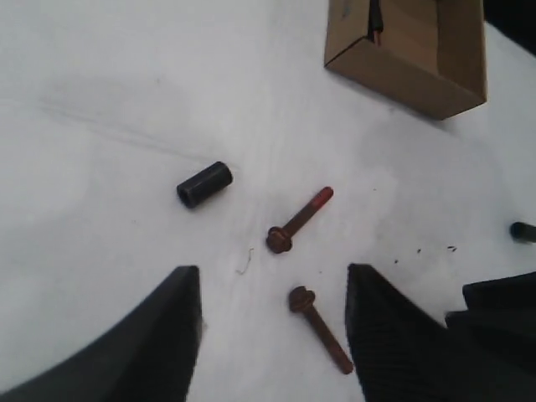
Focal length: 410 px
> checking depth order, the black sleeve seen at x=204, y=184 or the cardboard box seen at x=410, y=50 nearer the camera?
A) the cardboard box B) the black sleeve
B
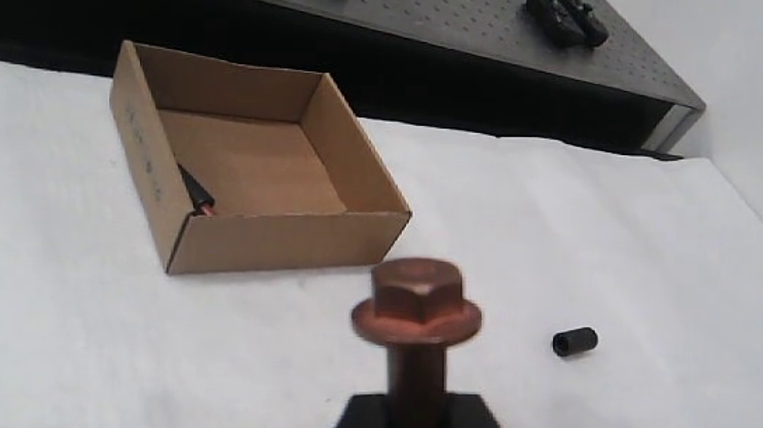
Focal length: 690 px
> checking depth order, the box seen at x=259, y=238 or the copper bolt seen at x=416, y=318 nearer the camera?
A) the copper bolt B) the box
A
